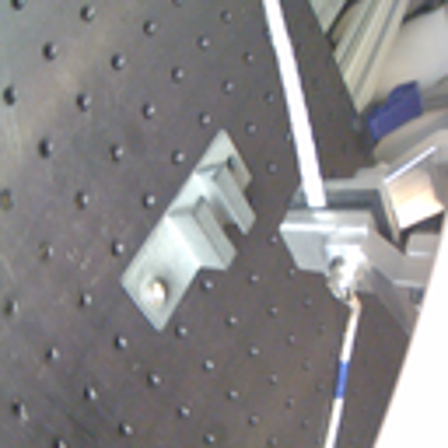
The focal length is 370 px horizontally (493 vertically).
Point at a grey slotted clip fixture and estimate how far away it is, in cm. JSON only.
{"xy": [194, 246], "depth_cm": 19.2}
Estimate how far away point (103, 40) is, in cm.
17.0
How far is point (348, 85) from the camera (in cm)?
32.3
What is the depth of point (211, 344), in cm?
21.0
